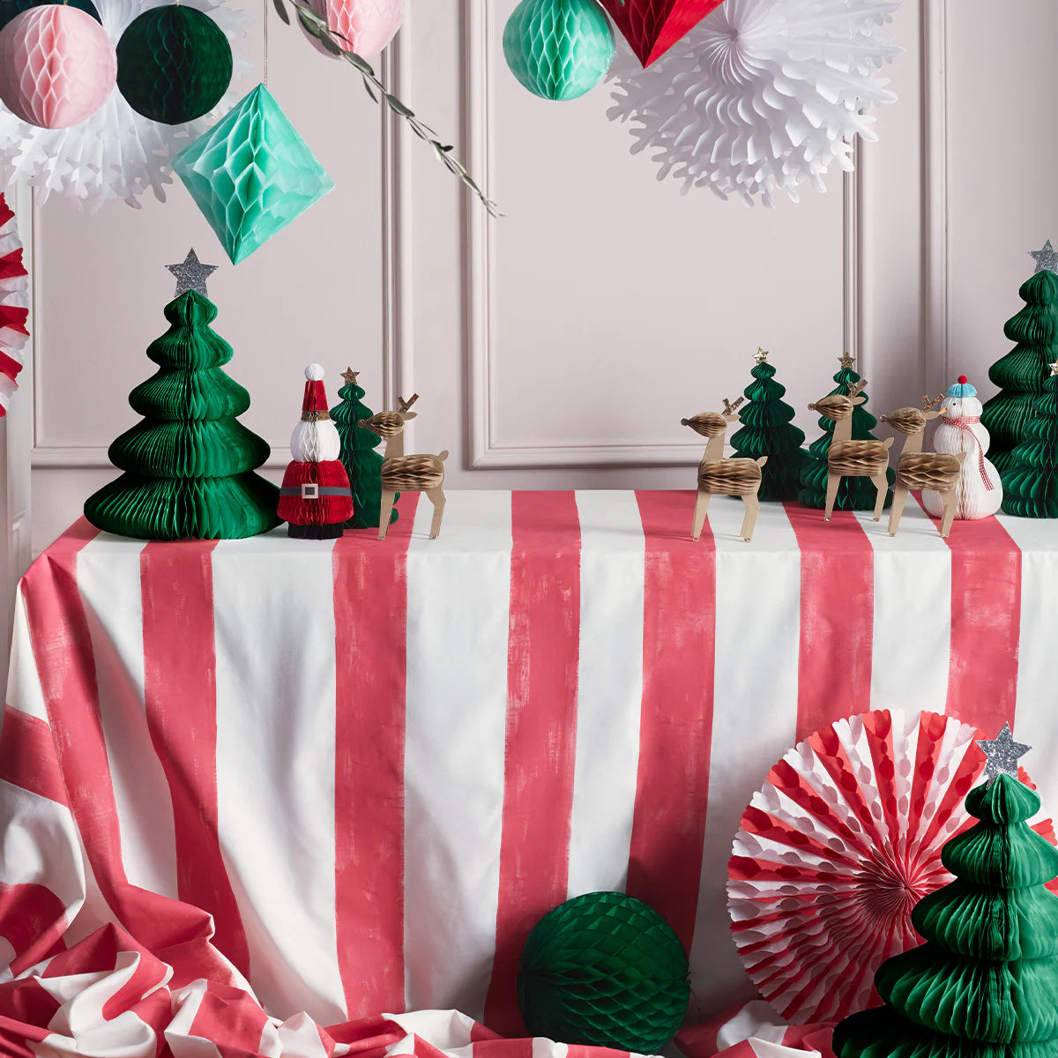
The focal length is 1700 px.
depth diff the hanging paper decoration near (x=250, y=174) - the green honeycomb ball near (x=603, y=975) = -1.0 ft
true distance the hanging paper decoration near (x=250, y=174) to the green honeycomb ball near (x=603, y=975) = 3.4 ft
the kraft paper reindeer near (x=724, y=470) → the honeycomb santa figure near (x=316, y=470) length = 1.8 ft
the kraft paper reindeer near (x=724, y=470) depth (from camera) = 7.4 ft
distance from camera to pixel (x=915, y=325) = 9.5 ft
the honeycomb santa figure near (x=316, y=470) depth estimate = 7.3 ft
